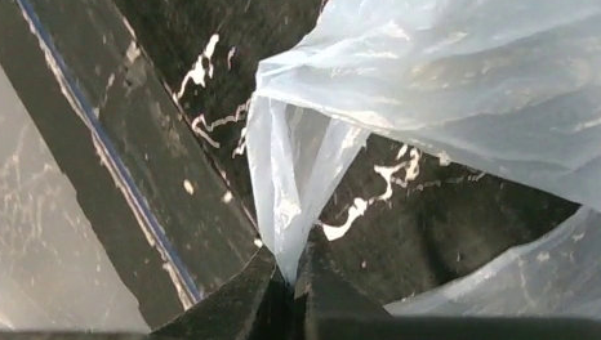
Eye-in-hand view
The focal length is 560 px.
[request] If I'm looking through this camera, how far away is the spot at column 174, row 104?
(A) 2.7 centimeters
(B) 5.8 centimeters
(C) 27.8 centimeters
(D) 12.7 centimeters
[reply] C
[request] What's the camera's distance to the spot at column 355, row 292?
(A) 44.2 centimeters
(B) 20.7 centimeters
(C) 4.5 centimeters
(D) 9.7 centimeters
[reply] D
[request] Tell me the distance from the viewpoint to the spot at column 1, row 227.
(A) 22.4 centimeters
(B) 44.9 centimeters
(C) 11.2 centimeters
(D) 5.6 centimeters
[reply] B
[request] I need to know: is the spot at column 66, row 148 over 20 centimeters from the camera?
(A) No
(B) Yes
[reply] B
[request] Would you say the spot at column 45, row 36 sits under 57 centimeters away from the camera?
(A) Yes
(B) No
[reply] A
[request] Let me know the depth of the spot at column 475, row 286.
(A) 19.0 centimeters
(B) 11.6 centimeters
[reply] A
